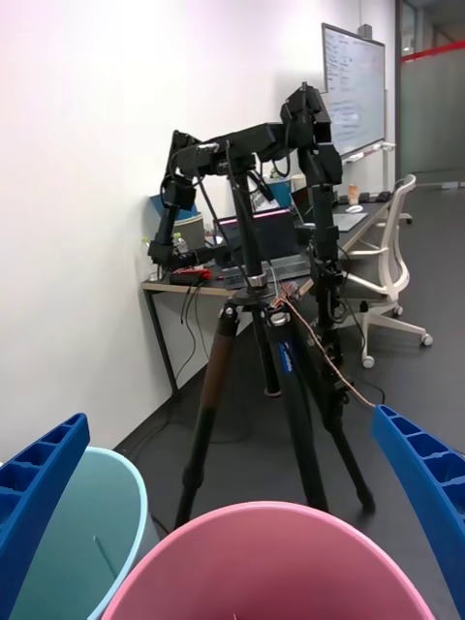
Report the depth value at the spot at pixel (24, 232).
132.2 centimetres

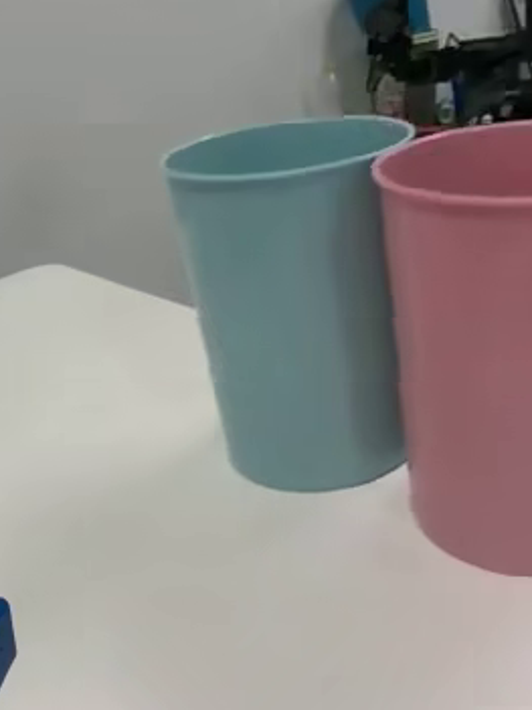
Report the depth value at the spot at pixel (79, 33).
158.7 centimetres

